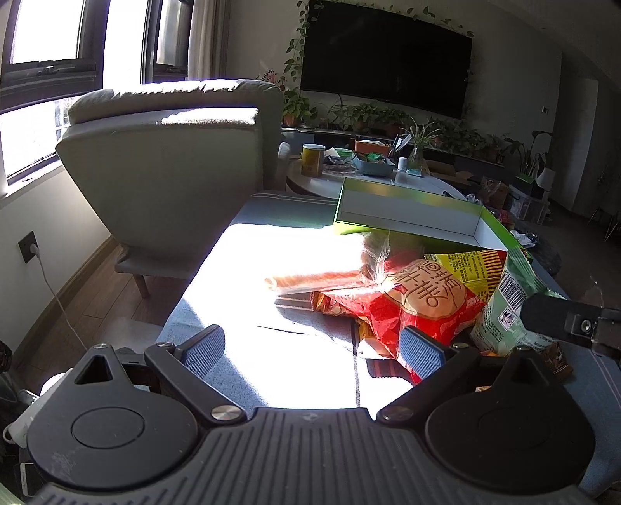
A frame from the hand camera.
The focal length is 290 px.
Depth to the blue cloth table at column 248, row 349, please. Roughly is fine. 24 centimetres
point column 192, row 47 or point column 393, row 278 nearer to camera Point column 393, row 278
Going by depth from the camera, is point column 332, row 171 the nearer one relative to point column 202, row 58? Yes
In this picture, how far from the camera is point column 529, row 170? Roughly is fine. 234 centimetres
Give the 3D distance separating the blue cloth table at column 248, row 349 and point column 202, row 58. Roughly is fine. 229 centimetres
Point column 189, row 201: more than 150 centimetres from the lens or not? No
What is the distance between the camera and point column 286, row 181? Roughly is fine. 99 centimetres
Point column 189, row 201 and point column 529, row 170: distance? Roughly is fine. 321 centimetres
